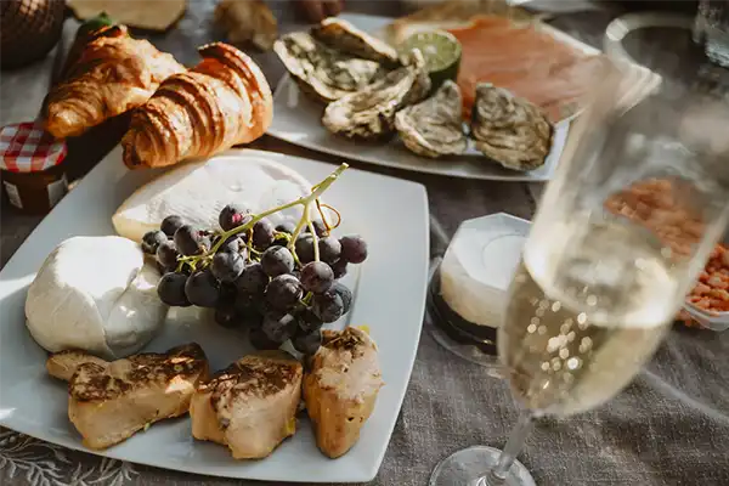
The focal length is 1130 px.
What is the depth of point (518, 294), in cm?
62.2
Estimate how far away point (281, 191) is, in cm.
83.7
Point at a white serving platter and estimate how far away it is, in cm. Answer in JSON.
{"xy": [394, 152], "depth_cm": 93.7}
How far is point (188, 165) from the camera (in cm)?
86.1
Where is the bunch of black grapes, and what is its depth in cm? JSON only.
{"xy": [256, 275], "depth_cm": 72.6}
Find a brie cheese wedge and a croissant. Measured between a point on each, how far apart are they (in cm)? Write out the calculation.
Brie cheese wedge: pixel (212, 193), depth ≈ 83.2 cm
Croissant: pixel (201, 111), depth ≈ 85.5 cm
Gap in the image plane ≈ 6.4 cm
Depth gap = 85.5 - 83.2 = 2.3 cm
Straight-line distance = √(gap in the image plane² + depth gap²) = √(6.4² + 2.3²) = 6.8 cm
